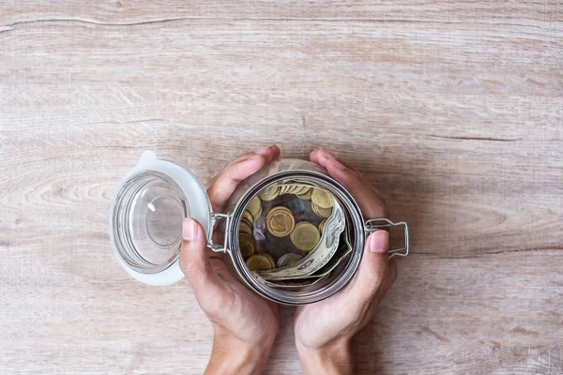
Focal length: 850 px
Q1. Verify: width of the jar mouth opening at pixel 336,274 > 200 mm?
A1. No

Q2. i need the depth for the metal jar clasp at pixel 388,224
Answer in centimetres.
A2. 66.8

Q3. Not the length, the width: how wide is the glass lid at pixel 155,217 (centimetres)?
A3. 9.6

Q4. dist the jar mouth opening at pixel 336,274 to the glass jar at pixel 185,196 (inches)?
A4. 5.1

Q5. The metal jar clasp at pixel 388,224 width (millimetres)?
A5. 31

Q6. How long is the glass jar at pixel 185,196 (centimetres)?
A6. 23.0

